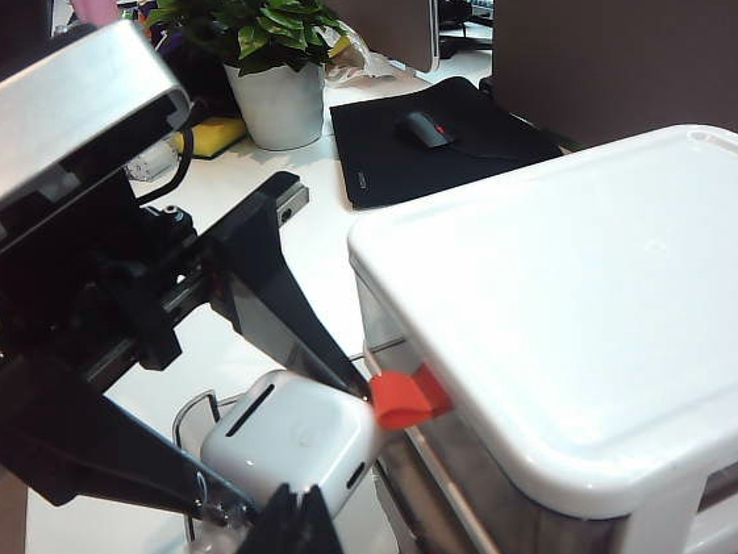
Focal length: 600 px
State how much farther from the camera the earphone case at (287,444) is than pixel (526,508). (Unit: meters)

0.029

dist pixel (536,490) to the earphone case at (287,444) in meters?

0.074

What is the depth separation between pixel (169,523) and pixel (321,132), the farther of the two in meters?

0.510

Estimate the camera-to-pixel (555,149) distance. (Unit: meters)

0.754

